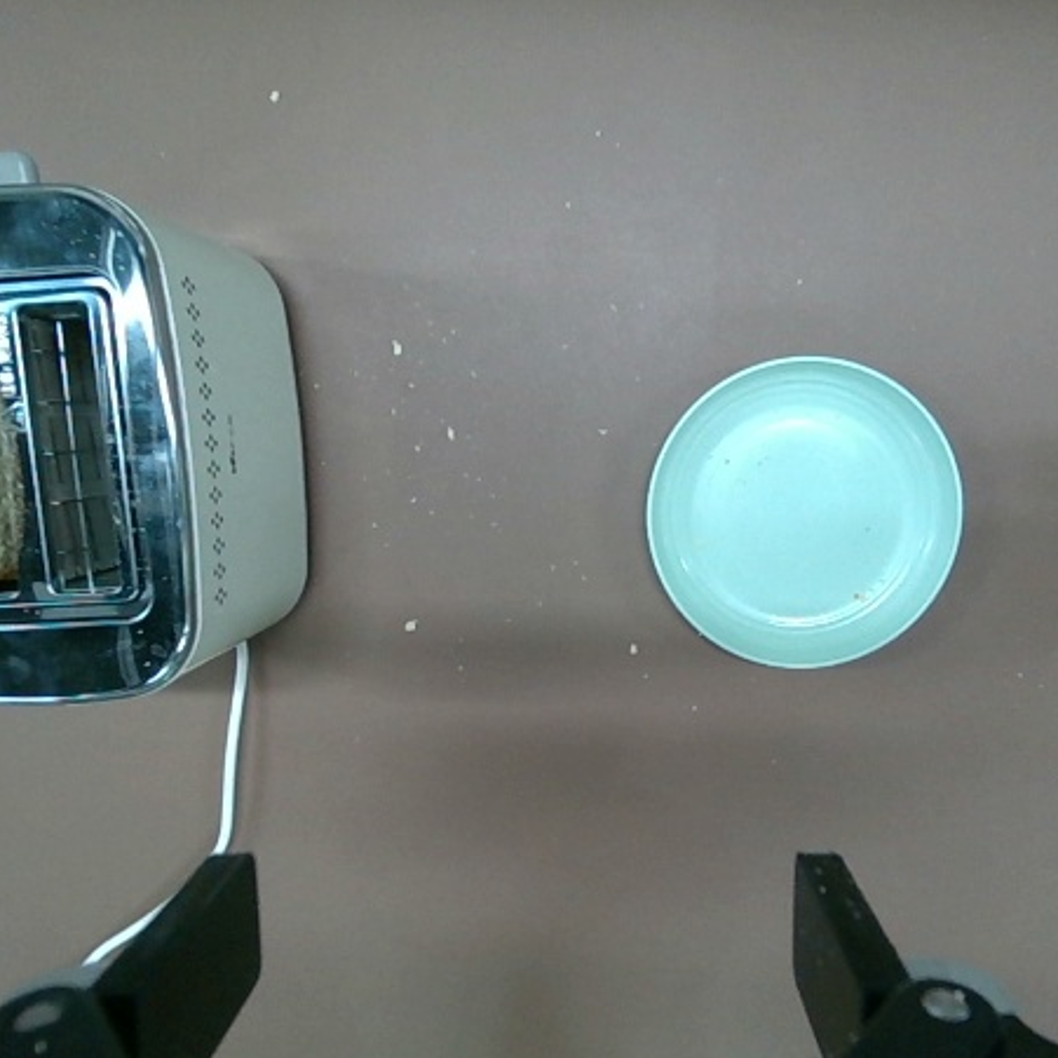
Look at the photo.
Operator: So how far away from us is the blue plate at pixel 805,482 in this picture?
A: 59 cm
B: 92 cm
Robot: A: 59 cm
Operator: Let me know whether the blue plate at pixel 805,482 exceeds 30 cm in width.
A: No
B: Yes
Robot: A: No
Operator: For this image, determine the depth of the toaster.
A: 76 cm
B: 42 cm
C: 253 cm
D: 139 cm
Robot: B: 42 cm
